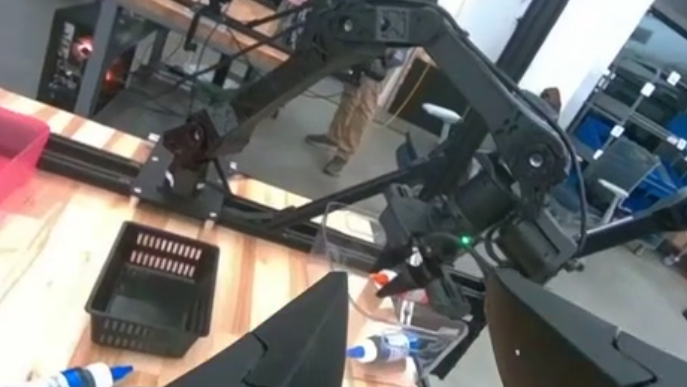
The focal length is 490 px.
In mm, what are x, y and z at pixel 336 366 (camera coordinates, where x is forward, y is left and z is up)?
(88, 1, -32)

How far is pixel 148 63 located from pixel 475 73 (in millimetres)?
2804

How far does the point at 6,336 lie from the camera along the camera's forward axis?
458mm

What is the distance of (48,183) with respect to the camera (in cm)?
67.3

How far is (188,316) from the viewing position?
0.57 metres

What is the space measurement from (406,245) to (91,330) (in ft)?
1.05

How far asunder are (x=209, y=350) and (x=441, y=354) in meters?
0.29

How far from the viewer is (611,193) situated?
3.71 metres

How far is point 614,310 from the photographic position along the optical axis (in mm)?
3435

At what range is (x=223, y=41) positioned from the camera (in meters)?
1.84

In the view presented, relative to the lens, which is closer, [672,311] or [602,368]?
[602,368]

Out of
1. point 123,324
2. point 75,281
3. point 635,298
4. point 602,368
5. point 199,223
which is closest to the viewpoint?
point 602,368

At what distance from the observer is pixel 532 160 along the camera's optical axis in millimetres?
484

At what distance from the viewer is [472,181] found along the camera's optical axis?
532mm

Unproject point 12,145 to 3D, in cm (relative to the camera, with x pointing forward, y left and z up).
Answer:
(66.7, 43.4, 6.3)

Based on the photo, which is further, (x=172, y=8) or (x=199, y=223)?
(x=172, y=8)

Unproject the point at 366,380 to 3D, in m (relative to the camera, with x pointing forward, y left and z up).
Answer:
(0.604, -0.030, -0.236)

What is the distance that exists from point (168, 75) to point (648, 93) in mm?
4186

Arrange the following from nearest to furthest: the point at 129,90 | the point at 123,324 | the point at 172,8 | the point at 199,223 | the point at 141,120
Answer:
1. the point at 123,324
2. the point at 199,223
3. the point at 172,8
4. the point at 141,120
5. the point at 129,90

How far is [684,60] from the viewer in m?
4.57

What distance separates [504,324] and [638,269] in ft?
18.07

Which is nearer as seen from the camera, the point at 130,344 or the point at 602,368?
the point at 602,368

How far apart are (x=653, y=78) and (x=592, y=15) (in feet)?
3.21
